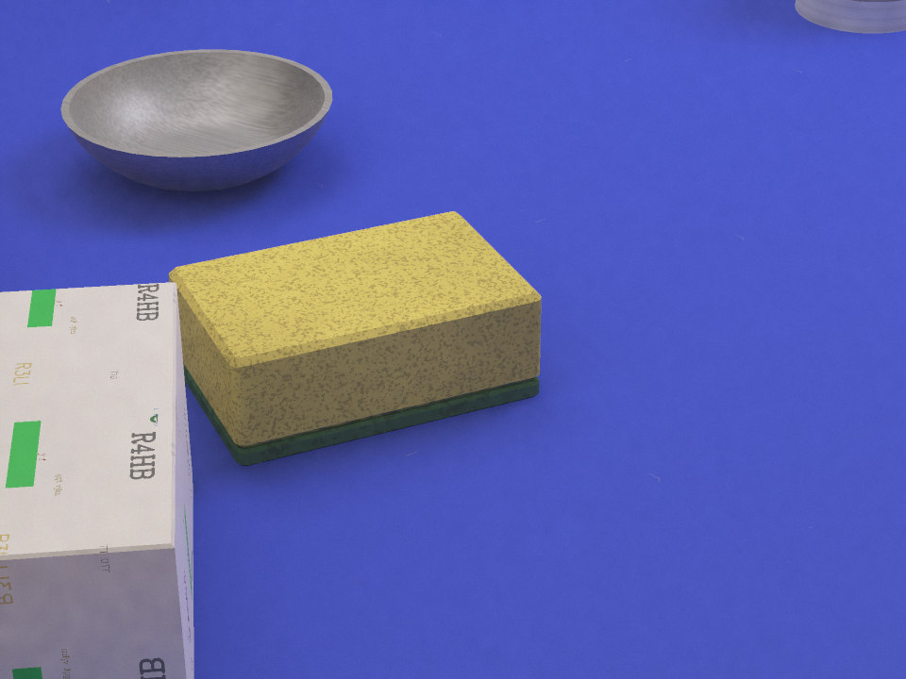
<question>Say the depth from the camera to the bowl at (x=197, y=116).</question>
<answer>approx. 809 millimetres</answer>
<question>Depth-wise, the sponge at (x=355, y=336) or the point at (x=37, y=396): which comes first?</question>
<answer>the point at (x=37, y=396)</answer>
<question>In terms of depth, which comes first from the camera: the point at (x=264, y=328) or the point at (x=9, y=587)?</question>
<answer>the point at (x=9, y=587)</answer>
